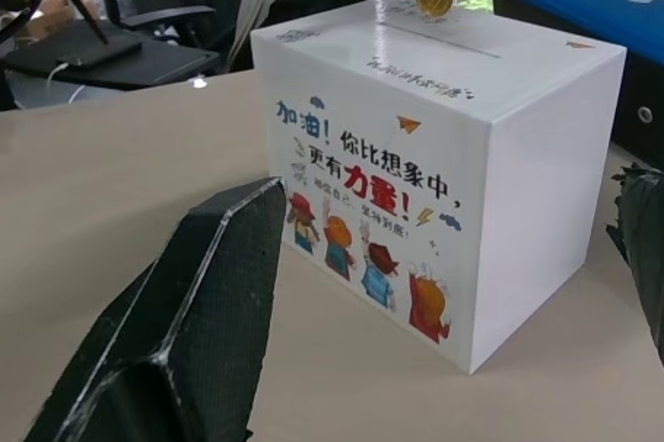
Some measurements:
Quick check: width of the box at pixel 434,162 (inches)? 7.8
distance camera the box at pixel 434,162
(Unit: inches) 10.3
